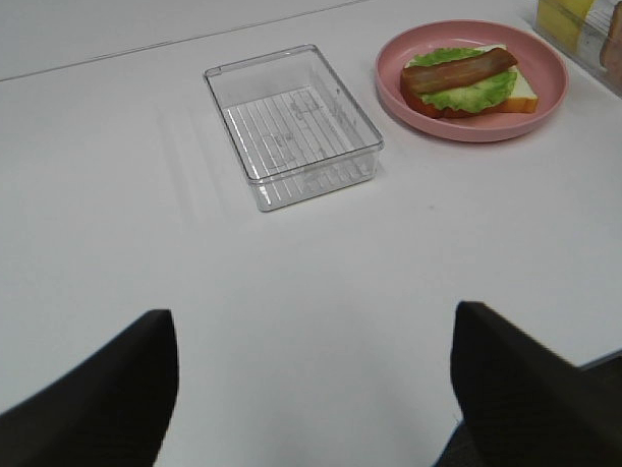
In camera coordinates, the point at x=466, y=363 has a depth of 11.2 cm.
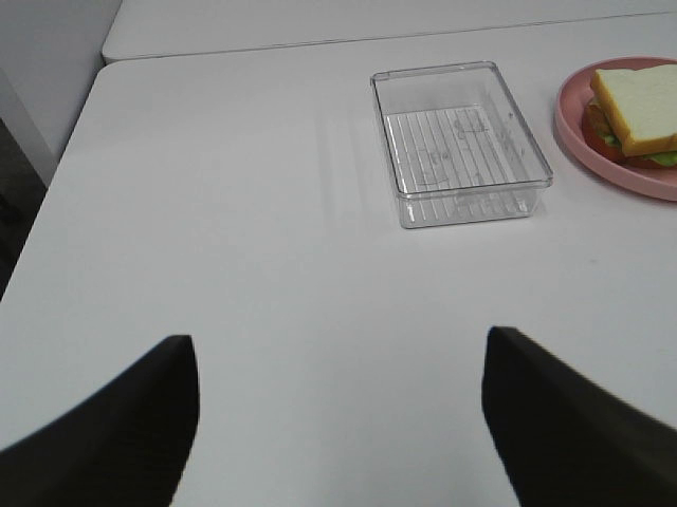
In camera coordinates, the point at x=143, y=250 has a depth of 47.2 cm.
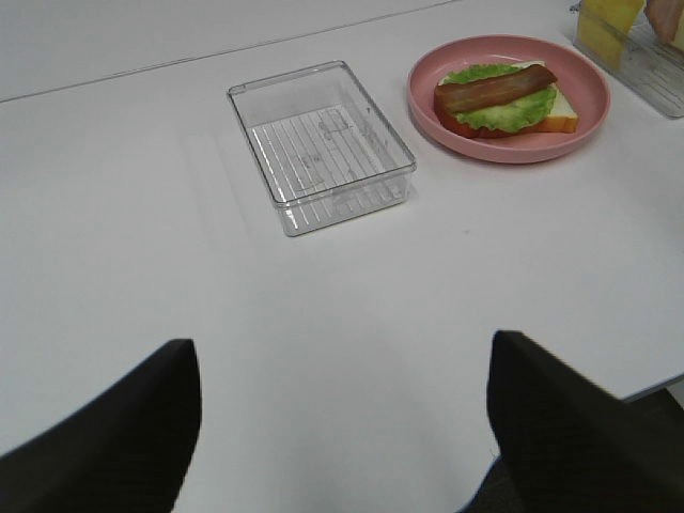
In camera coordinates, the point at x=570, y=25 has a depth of 70.2 cm.
